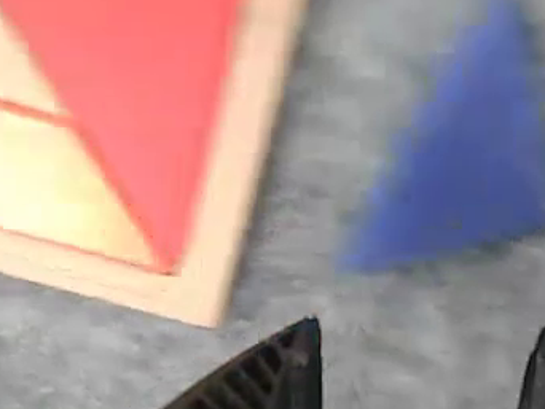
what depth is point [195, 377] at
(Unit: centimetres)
16.8 cm

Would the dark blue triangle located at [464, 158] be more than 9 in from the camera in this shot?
No

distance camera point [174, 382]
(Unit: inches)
6.7 in

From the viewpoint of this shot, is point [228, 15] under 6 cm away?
No

